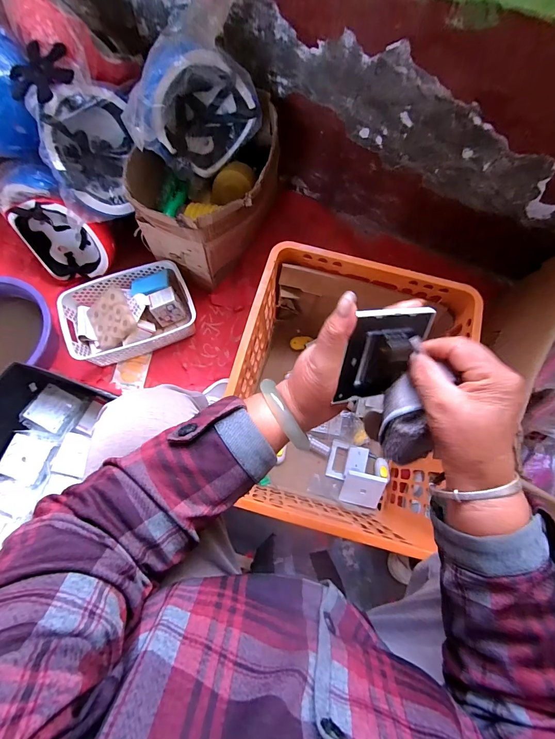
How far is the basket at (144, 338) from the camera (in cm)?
82.5
